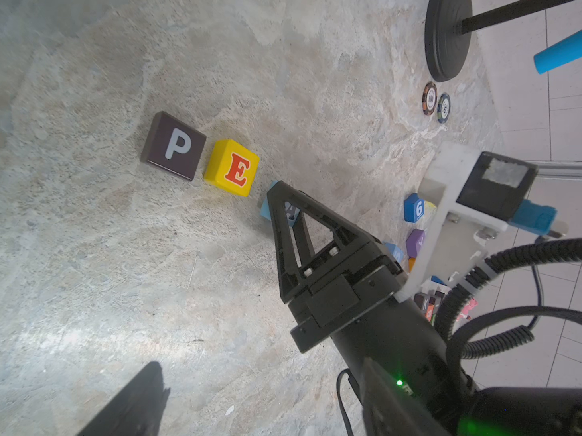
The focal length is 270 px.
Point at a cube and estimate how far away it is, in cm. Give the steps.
Position in the image: (409, 216)
Edges: (414, 193), (414, 222)
Apparent span = 222 - 193 = 29 px
Physical span: about 3.9 cm
Depth = focal length * physical span / apparent span = 270 * 3.9 / 29 = 36.3 cm
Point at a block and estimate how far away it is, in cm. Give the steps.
Position in the image: (231, 171)
Edges: (210, 159), (255, 174)
Apparent span = sqrt((255 - 210)^2 + (174 - 159)^2) = 47 px
Physical span: about 3.2 cm
Depth = focal length * physical span / apparent span = 270 * 3.2 / 47 = 18.4 cm
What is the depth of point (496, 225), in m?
0.142
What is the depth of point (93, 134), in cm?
14.3
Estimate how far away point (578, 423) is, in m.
0.096
